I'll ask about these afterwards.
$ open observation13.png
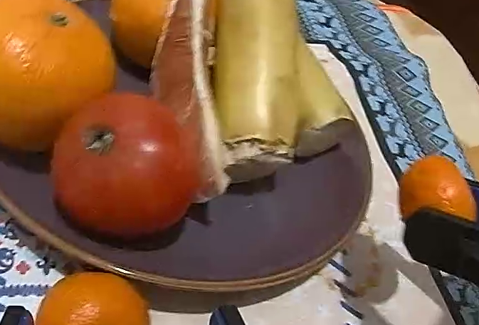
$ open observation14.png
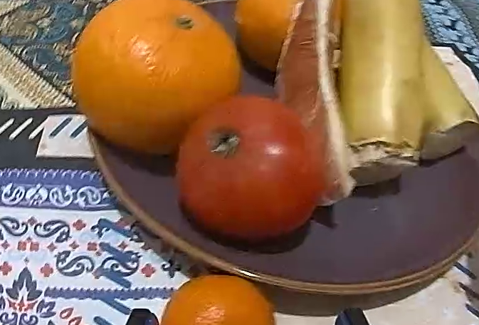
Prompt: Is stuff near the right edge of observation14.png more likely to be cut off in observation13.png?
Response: no

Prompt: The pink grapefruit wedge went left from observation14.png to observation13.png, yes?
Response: yes

